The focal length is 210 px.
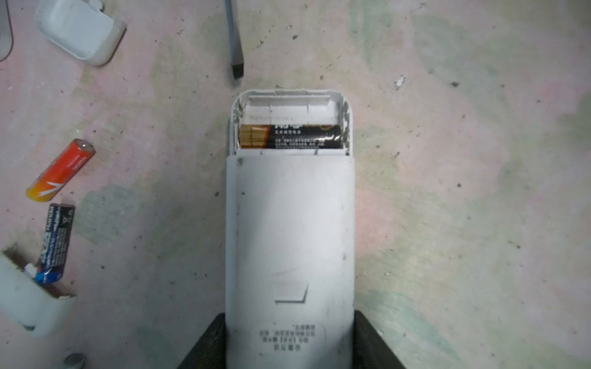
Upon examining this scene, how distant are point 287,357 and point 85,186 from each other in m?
0.147

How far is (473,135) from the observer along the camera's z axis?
9.3cm

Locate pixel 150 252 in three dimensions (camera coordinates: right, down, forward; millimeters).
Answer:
(-78, 27, 118)

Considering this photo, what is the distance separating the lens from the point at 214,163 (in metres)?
0.113

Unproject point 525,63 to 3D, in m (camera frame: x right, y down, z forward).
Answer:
(0.104, -0.056, 0.091)

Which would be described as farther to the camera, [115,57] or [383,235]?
[115,57]

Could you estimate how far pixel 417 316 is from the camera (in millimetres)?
94

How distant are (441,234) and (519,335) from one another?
0.049 m

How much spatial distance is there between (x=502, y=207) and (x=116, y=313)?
204 millimetres

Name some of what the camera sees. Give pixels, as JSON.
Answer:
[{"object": "white cover", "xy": [28, 303]}, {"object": "remote control", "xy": [289, 230]}]

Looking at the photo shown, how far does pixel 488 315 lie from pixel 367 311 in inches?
1.98

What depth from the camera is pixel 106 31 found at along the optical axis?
0.410 ft

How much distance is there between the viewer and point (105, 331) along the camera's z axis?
12.1cm

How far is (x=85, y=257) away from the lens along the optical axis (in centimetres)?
12.5

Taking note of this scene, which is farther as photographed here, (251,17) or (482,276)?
(251,17)

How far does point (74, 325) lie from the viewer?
4.89 inches

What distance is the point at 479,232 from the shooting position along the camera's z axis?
9.1 cm
